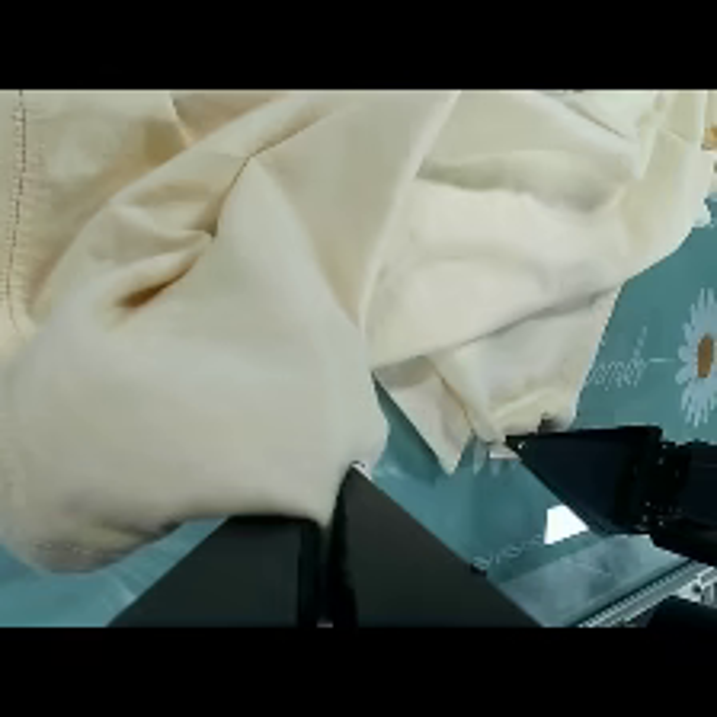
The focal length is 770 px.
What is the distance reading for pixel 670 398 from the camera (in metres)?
0.623

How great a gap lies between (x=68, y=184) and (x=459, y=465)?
26.2cm

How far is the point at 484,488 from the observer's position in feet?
1.472

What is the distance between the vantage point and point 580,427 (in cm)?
52.2

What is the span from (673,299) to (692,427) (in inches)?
5.05

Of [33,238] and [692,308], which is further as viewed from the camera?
[692,308]

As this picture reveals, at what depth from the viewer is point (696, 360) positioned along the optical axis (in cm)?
65.3

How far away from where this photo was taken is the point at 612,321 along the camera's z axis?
53.5cm

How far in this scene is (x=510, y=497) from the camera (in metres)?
0.470

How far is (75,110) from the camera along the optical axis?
24.7 cm

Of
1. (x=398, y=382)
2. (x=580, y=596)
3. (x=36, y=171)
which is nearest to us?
(x=36, y=171)

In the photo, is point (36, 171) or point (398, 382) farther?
point (398, 382)

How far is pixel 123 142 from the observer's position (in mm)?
260

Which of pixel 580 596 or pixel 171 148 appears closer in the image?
pixel 171 148

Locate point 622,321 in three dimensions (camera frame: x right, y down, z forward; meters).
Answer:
(0.205, -0.035, 0.545)

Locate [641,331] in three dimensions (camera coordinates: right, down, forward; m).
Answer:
(0.229, -0.029, 0.571)

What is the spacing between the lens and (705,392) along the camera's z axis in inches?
26.63

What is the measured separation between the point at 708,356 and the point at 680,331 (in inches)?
2.87

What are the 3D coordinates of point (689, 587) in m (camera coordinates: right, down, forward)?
(0.316, 0.193, 0.684)

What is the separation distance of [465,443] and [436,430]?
0.027 m

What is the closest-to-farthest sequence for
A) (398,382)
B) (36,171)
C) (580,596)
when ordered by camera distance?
(36,171), (398,382), (580,596)

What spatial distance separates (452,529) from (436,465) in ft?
0.145

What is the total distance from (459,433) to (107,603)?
0.201 metres
